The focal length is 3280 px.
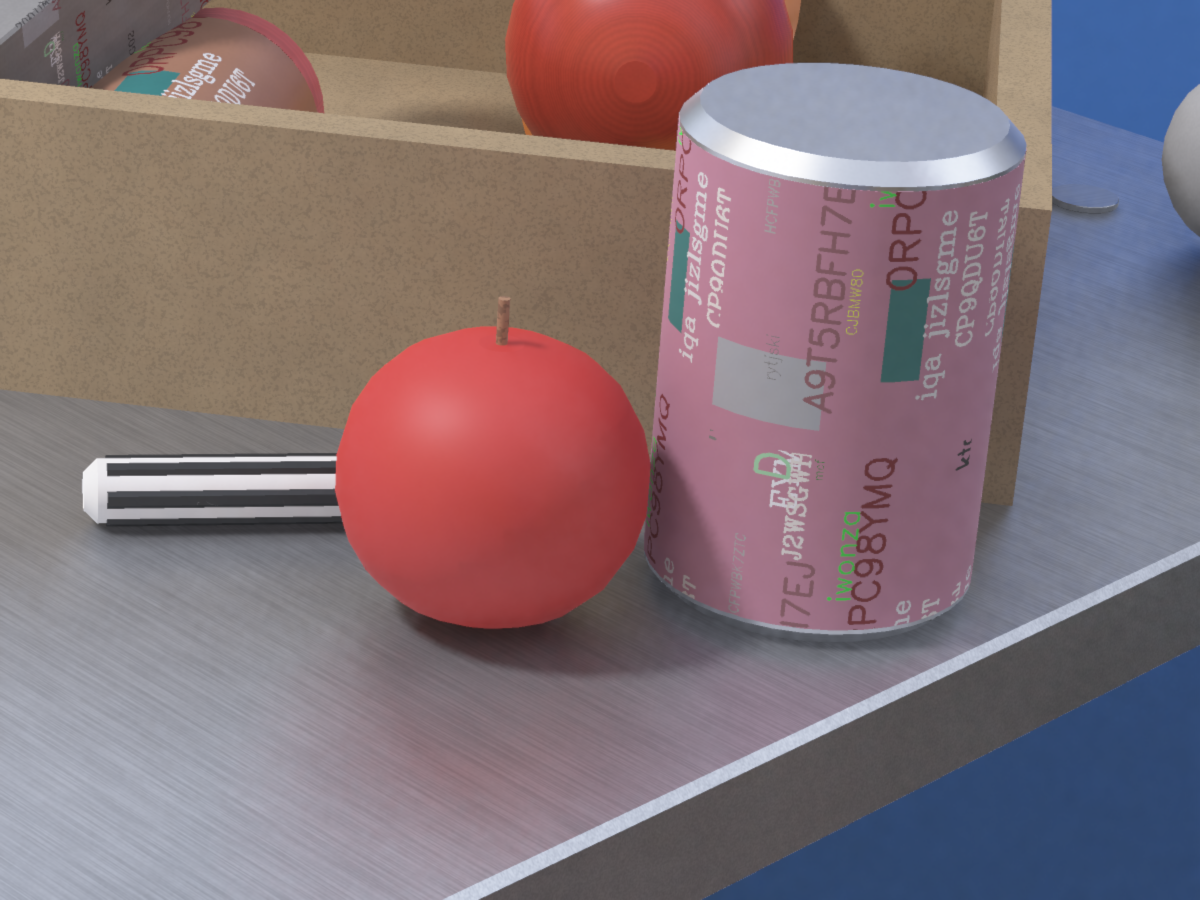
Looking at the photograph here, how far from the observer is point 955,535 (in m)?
0.71

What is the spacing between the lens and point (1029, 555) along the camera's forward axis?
0.76 metres

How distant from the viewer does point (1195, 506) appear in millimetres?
790

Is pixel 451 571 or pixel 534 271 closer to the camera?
pixel 451 571

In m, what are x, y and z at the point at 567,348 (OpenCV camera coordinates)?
(-0.007, -0.022, 0.695)

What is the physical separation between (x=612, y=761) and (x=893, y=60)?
0.43 meters

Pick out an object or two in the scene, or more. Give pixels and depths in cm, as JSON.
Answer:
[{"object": "can", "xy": [830, 347], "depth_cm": 67.8}]

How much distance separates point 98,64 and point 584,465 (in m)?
0.24

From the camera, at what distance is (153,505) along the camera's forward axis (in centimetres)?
73.1

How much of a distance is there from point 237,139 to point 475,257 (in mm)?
62

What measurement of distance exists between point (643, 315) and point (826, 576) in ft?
0.34

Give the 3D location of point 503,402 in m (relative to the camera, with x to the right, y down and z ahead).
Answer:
(-0.020, -0.010, 0.673)

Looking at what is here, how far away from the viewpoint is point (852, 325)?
26.62 inches

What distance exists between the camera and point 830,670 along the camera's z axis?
0.70 m

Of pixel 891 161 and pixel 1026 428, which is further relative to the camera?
pixel 1026 428

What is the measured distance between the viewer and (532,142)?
771 mm

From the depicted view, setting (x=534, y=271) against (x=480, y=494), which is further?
(x=534, y=271)

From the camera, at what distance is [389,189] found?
77.1 centimetres
